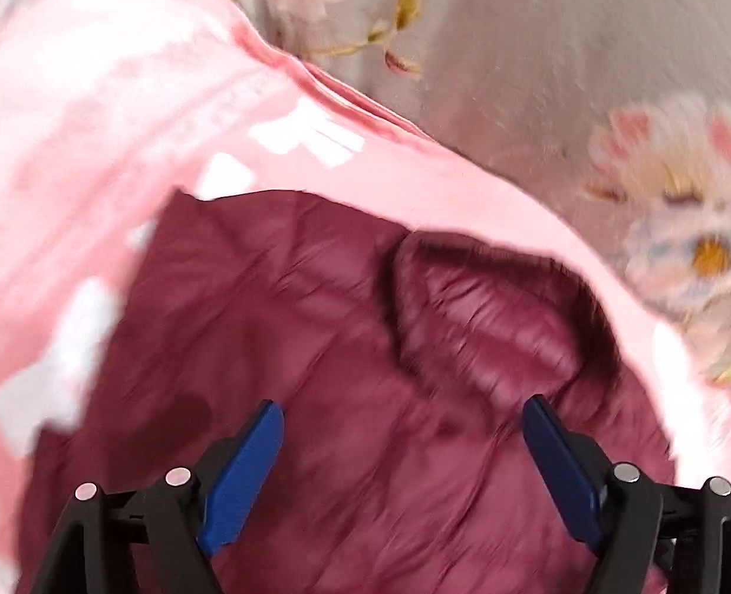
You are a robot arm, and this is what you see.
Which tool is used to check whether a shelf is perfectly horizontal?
A spirit level
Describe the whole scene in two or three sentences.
A maroon quilted garment with a raised collar lies on pink fabric with white patches. Behind it is a greyish surface with a floral pattern. Two black gripper fingers with blue pads reach in from the bottom of the view.
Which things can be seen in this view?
A maroon quilted garment, pink and white fabric, a greyish floral surface and two gripper fingers with blue pads.
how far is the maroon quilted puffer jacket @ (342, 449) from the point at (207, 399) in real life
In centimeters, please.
about 7.8 centimeters
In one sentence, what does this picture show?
It shows a gripper held over a maroon padded garment spread out on pink and white fabric.
